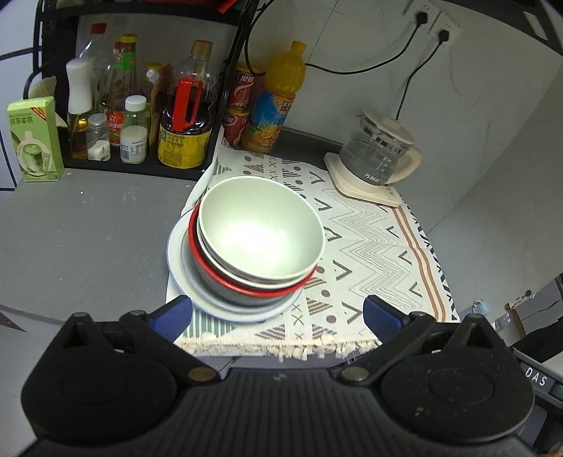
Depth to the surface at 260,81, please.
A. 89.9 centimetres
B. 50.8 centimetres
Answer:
B.
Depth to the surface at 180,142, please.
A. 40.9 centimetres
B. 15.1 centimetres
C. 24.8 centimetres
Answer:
A.
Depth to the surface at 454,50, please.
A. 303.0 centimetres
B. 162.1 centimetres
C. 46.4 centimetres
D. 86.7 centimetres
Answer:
C.
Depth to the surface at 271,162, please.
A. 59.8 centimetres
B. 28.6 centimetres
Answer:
A.
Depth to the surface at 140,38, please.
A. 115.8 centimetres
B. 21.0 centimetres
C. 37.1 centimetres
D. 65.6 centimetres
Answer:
C.
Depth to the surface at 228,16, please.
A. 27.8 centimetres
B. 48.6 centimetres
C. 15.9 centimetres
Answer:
A.
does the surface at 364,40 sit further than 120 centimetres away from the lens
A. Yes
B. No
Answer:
B.
